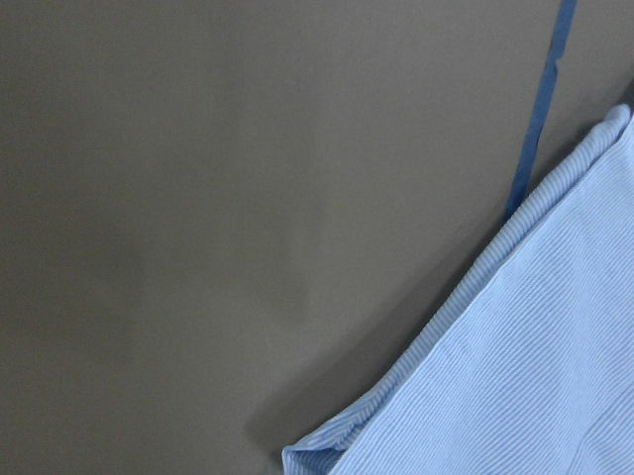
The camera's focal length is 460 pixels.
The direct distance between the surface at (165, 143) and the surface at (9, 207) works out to 0.06 m.
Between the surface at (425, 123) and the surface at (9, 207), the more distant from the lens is the surface at (425, 123).
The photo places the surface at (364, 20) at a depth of 0.21 m.
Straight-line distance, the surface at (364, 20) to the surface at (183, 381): 0.18 m.
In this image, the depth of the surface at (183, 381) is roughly 0.20 m.
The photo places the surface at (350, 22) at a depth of 0.20 m.
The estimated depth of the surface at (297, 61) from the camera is 0.20 m.
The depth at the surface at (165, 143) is 0.19 m.
